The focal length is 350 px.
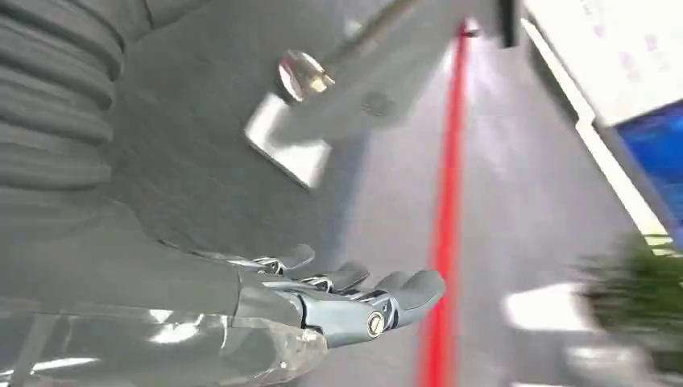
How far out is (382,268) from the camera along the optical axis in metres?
1.665
